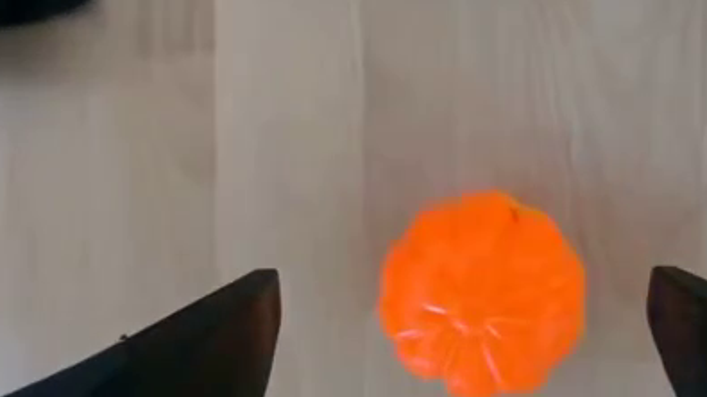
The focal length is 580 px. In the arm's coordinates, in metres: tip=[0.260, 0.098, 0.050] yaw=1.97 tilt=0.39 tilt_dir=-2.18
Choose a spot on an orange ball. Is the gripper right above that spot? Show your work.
Orange ball: at (480, 294)
Where the gripper would land: (475, 269)
Gap right in the picture ≈ 0.002 m
Gap up in the picture ≈ -0.006 m
Picture right, in the arm's axes = (cos(yaw), sin(yaw)) = (cos(1.97), sin(1.97)) = (-0.389, 0.921)
Picture up, in the arm's axes = (-sin(yaw), cos(yaw)) = (-0.921, -0.389)
Move = gap right * picture right + gap up * picture up = 0.002 * (-0.389, 0.921) + (-0.006) * (-0.921, -0.389) = (0.005, 0.004) m
New position = tip + move = (0.260, 0.098) + (0.005, 0.004) = (0.265, 0.102) m
Distance to move = sqrt(0.005^2 + 0.004^2) = 0.006 m
Lined up (within 0.02 m)? 0.006 < 0.02, so yes
